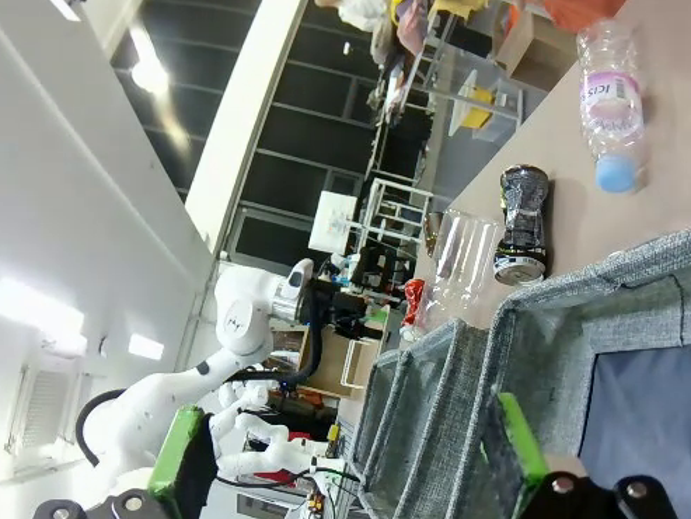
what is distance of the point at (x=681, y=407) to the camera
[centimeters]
24.5 centimeters.
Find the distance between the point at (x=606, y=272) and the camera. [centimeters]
25.3 centimeters.
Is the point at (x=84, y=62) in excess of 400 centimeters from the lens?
No.
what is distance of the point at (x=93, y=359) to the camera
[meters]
3.250 meters.
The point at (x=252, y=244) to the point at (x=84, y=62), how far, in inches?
119.4 inches.
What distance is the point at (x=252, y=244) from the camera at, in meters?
5.261 meters.
